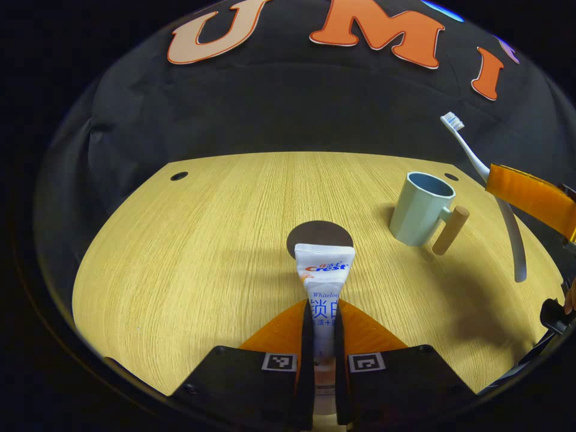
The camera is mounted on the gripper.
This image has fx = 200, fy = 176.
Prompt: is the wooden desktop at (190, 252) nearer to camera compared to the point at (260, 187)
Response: Yes.

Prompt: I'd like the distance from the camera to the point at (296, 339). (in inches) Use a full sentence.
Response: The point at (296, 339) appears at a camera distance of 3.3 inches.

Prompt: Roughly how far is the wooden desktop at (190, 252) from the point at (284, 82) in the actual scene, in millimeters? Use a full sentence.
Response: Between the wooden desktop at (190, 252) and the point at (284, 82), the distance is 462 millimeters.

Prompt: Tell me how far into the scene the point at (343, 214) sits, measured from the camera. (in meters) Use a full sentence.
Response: From the viewpoint of this photo, the point at (343, 214) is 0.288 meters away.

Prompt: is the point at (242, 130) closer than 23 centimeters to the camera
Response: No.

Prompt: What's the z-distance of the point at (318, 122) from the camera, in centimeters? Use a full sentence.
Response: The point at (318, 122) sits 45.5 centimeters from the camera.

